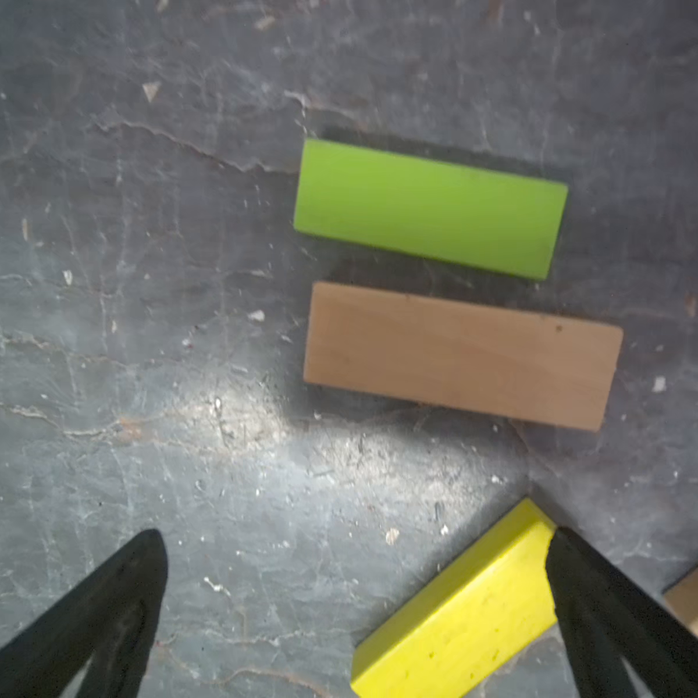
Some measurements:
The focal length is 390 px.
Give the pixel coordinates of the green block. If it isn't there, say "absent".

[428, 207]

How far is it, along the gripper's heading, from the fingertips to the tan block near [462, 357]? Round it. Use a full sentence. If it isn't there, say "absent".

The remaining forward travel before the fingers are even with the tan block near [462, 357] is 0.04 m.

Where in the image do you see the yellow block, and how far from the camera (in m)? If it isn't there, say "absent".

[455, 609], 0.13 m

